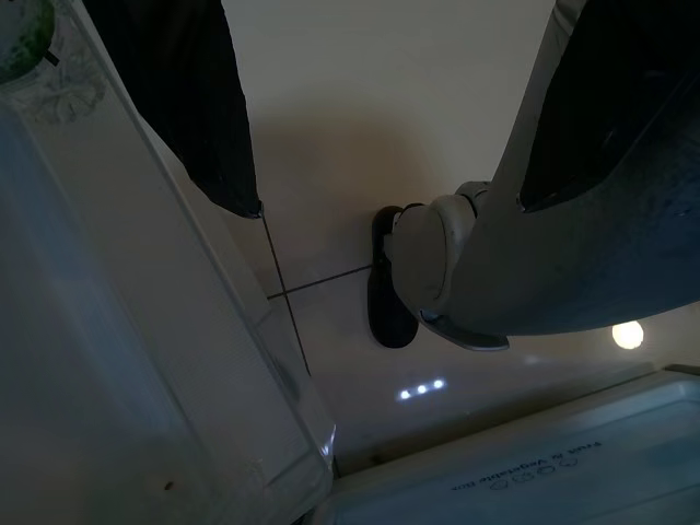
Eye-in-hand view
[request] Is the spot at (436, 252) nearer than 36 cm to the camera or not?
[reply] yep
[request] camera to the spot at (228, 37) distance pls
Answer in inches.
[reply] Maybe 3.3 in.
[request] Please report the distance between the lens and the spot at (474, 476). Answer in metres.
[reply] Somewhere near 0.441 m.
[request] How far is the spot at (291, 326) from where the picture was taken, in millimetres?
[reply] I'd say 567 mm.
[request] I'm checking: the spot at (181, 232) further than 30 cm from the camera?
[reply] nope
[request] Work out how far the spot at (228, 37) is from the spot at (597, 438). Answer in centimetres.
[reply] Roughly 50.0 cm in a straight line.
